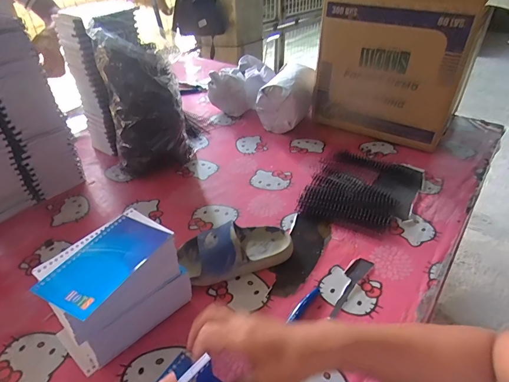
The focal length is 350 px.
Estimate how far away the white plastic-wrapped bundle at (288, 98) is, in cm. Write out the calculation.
Edge pixels: (285, 64), (285, 132)
Real span ≈ 17.4 cm
Span in pixels = 132 − 64 = 68 px
Distance = focal length × real span / span in pixels = 350 × 17.4 / 68 = 89.6 cm
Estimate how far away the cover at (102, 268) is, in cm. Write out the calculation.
Edge pixels: (58, 307), (148, 223)
Real span ≈ 13.6 cm
Span in pixels = √((148 − 58)² + (307 − 223)²) = 123 px
Distance = focal length × real span / span in pixels = 350 × 13.6 / 123 = 38.7 cm
